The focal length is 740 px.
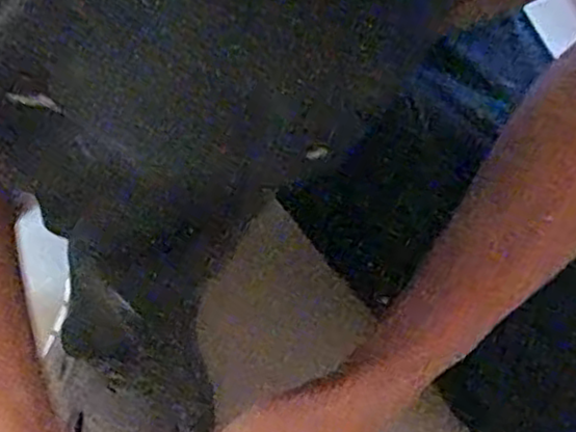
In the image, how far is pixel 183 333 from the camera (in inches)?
16.44

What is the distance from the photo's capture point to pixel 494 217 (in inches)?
15.81

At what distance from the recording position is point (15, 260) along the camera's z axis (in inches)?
14.64

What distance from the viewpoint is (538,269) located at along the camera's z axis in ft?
1.290

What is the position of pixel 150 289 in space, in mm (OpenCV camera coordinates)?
(-79, 41, 415)

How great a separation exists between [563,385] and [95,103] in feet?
1.159

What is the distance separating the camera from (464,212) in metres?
0.406

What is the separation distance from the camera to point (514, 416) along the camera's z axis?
0.517 metres

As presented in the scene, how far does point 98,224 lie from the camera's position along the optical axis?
40.1 centimetres

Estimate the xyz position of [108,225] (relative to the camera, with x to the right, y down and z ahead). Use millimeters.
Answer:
(-100, 5, 405)

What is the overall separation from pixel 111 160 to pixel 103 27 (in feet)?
0.228

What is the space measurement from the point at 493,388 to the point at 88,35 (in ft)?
1.162

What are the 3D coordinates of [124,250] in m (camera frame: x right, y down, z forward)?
(-0.093, 0.019, 0.410)

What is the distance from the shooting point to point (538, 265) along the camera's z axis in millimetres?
394

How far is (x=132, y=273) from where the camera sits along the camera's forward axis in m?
0.411
